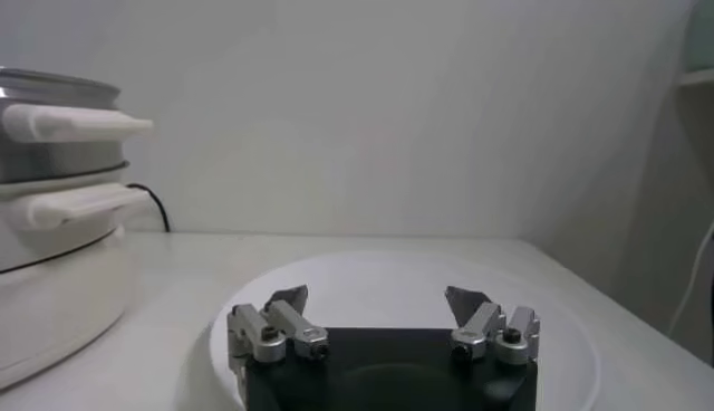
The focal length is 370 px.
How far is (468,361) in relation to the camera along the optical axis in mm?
140

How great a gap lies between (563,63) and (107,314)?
69.9 cm

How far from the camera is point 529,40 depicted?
0.580m

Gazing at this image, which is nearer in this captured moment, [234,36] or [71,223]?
[71,223]

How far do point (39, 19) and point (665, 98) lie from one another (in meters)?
1.028

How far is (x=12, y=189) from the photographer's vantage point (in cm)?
23.9

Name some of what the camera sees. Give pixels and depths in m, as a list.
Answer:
- white plate (368, 274): 0.442 m

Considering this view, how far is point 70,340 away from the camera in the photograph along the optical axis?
0.937 feet

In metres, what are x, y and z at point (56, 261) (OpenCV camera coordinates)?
(-0.231, 0.041, 0.274)

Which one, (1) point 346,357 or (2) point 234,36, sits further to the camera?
(2) point 234,36

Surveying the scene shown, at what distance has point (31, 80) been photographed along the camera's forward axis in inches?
9.83

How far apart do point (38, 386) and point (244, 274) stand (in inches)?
9.14

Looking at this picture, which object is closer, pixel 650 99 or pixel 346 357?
pixel 346 357

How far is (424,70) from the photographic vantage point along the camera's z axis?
592 millimetres

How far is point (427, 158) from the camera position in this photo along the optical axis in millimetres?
627

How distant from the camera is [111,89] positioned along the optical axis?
326 mm

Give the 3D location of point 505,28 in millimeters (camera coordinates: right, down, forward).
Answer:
(230, -283, 576)

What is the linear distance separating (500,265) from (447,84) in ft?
0.982
